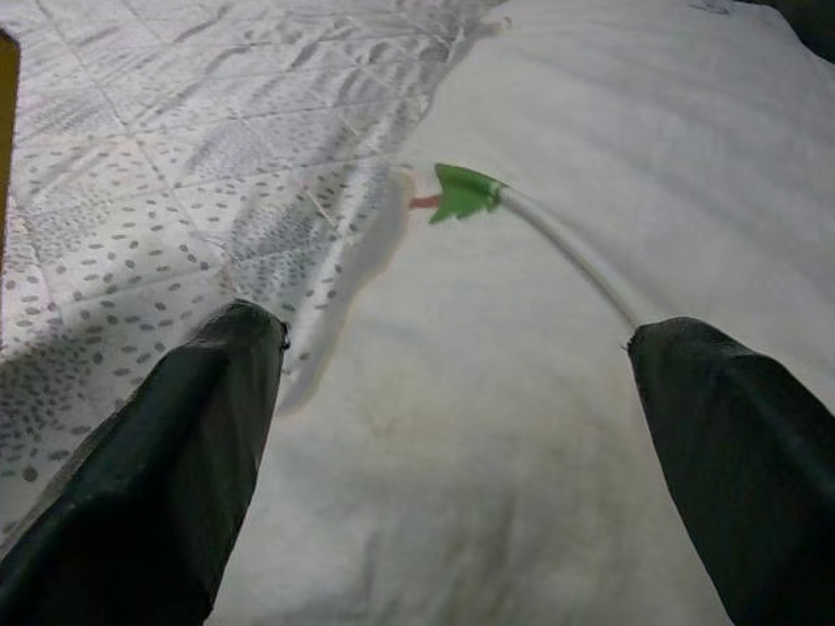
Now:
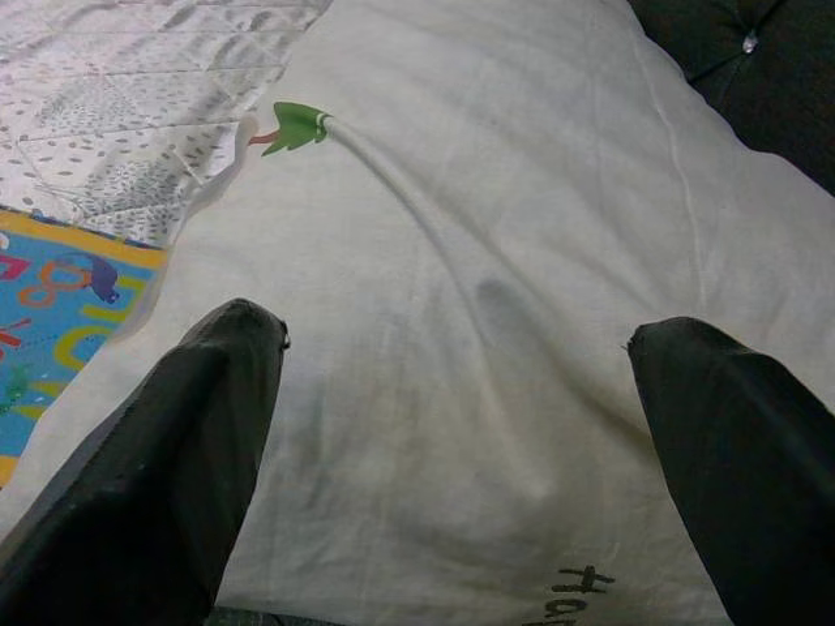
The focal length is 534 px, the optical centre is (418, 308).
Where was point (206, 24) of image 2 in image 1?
[328, 60]
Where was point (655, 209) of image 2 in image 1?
out of view
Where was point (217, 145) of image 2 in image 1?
[345, 184]
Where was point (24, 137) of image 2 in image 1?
[177, 185]
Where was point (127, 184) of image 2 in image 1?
[267, 228]
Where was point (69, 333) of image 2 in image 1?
hidden
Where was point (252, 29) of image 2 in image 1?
[370, 62]
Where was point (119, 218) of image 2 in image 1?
[262, 263]
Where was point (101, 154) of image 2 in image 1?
[243, 198]
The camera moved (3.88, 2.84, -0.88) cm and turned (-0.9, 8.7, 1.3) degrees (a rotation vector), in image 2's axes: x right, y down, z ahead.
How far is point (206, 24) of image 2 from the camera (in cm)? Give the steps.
In image 1: (328, 60)
Lens distortion: small
Without the rotation = (328, 60) rotated by (0.9, -8.7, -1.3) degrees = (235, 43)
Disparity in x = 235 - 206 = 29 px
Pixels from centre = 235 - 418 = -183 px
Depth = (focal length · move right - pixels from centre · move ahead) / disparity = (534 · 3.88 - (-183) · (-0.88)) / 29 = (2071.92 - 161.04) / 29 = 1910.88 / 29 = 65.9 cm
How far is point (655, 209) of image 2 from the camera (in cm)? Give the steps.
In image 1: out of view, so can't triangulate
Estimated depth ≈ 20.2 cm
